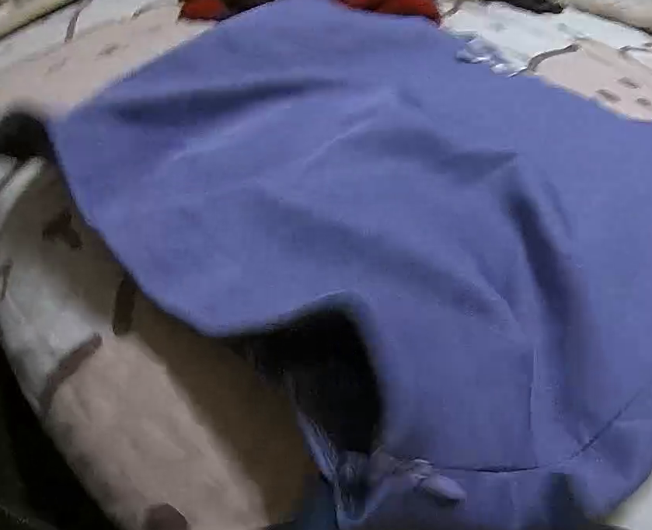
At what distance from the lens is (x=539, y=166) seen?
236mm

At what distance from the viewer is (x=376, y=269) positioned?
18.4cm

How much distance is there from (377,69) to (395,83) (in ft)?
0.081

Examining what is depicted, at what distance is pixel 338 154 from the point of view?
0.246 metres

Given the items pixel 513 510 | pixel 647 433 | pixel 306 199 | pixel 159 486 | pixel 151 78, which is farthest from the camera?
pixel 151 78

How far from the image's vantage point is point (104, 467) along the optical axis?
0.169 meters

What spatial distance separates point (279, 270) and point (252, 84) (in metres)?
0.155

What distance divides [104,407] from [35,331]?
2.71 inches

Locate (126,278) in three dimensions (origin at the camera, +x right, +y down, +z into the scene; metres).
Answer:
(-0.099, 0.002, 0.223)

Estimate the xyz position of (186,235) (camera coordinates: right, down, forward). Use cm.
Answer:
(-6.2, -1.5, 20.7)

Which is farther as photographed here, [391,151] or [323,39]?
[323,39]

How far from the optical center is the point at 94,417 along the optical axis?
183 mm

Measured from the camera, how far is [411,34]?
37.2cm

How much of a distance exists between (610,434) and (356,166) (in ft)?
0.558

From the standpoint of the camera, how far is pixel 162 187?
9.20 inches

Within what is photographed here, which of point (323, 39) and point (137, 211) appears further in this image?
point (323, 39)

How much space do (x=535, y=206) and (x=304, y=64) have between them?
19.5 cm

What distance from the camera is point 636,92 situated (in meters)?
0.438

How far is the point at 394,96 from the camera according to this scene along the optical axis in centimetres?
30.0

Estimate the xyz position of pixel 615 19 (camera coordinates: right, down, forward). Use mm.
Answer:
(480, -488, 684)

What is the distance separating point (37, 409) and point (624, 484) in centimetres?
24.9

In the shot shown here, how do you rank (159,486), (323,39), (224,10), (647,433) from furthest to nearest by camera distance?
(224,10)
(323,39)
(159,486)
(647,433)

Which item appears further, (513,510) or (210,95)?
(210,95)
